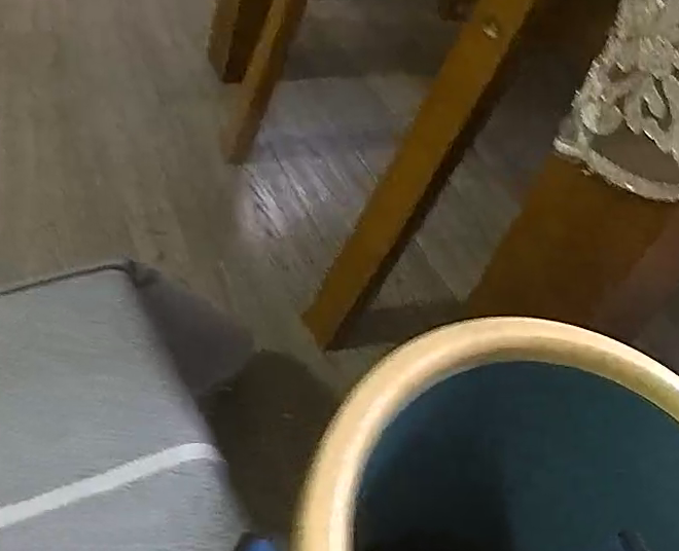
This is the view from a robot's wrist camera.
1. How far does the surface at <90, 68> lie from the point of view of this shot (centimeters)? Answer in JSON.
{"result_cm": 88.3}
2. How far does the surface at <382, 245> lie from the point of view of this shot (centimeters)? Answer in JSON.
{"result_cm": 52.9}
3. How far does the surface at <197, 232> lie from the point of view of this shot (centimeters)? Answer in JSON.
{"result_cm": 68.7}
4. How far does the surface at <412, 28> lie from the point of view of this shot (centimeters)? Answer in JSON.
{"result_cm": 128.9}
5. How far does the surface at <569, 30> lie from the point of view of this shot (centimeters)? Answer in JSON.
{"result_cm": 39.9}
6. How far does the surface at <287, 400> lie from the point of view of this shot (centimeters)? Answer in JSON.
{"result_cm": 56.1}
